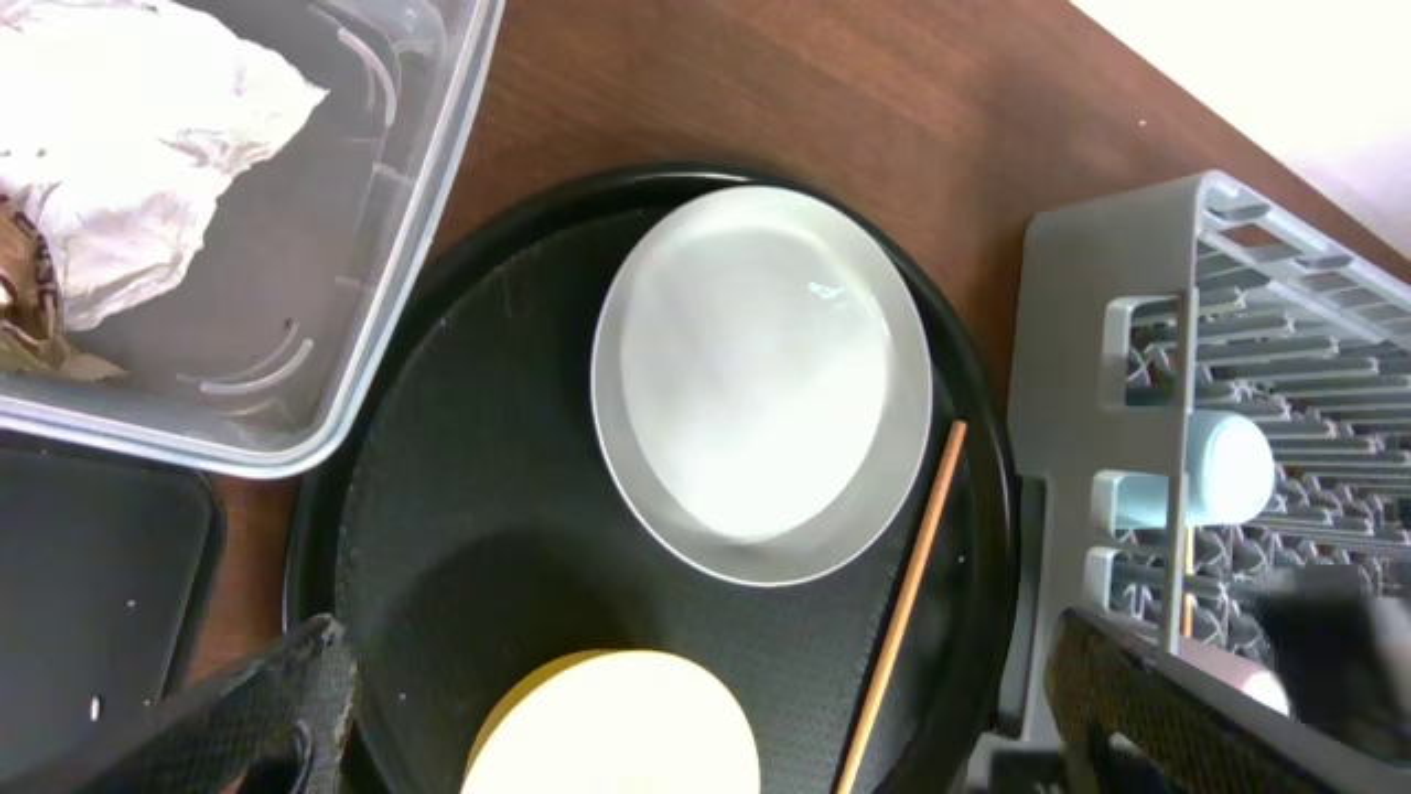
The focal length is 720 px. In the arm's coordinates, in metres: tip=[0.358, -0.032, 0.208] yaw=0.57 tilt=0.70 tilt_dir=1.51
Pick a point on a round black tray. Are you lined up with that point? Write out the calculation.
Round black tray: at (466, 508)
Going straight down, the gripper lands at: (465, 523)
Error right in the image ≈ 0.000 m
Error up in the image ≈ 0.006 m
Image right, in the arm's axes = (cos(yaw), sin(yaw)) = (cos(0.57), sin(0.57)) = (0.842, 0.540)
Image up, in the arm's axes = (-sin(yaw), cos(yaw)) = (-0.540, 0.842)
Move = error right · image right + error up · image up = 0.000 · (0.842, 0.540) + 0.006 · (-0.540, 0.842) = (-0.003, 0.005) m
New position = tip + move = (0.358, -0.032) + (-0.003, 0.005) = (0.355, -0.027) m
Distance to move = √((-0.003)² + 0.005²) = 0.006 m
Lined up (within 0.02 m)? 0.006 < 0.02, so yes
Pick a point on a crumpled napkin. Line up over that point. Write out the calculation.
Crumpled napkin: at (133, 133)
Going straight down, the gripper lands at: (465, 523)
Error right in the image ≈ -0.110 m
Error up in the image ≈ 0.126 m
Image right, in the arm's axes = (cos(yaw), sin(yaw)) = (cos(0.57), sin(0.57)) = (0.842, 0.540)
Image up, in the arm's axes = (-sin(yaw), cos(yaw)) = (-0.540, 0.842)
Move = error right · image right + error up · image up = -0.110 · (0.842, 0.540) + 0.126 · (-0.540, 0.842) = (-0.161, 0.047) m
New position = tip + move = (0.358, -0.032) + (-0.161, 0.047) = (0.197, 0.015) m
Distance to move = √((-0.161)² + 0.047²) = 0.168 m
Lined up already (within 0.02 m)? 0.168 ≥ 0.02, so no
